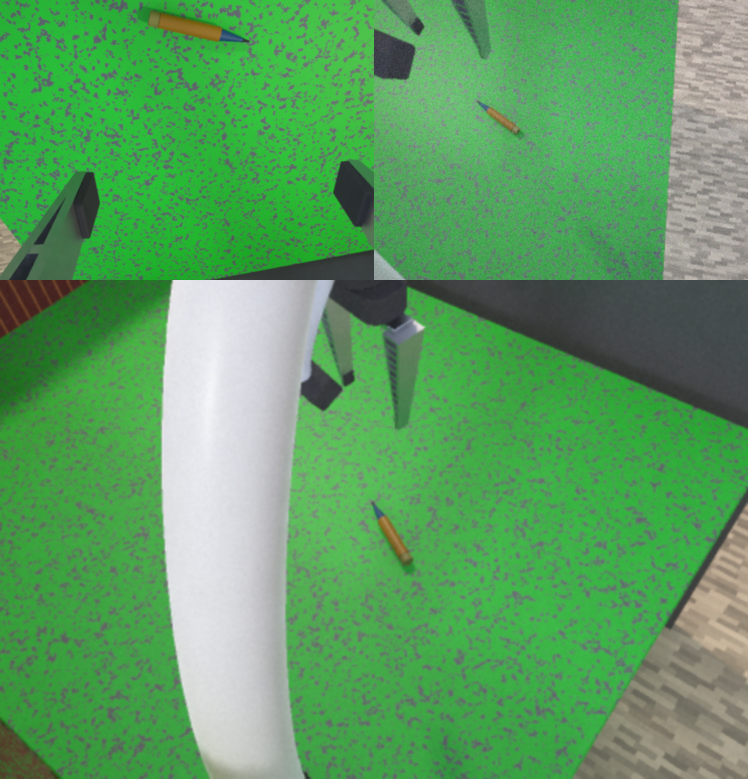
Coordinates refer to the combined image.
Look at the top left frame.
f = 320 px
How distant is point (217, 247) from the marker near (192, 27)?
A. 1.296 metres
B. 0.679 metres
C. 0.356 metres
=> C. 0.356 metres
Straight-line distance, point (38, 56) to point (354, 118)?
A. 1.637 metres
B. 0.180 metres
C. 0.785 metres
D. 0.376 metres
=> D. 0.376 metres
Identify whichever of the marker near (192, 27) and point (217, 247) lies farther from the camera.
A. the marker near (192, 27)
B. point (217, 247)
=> B. point (217, 247)
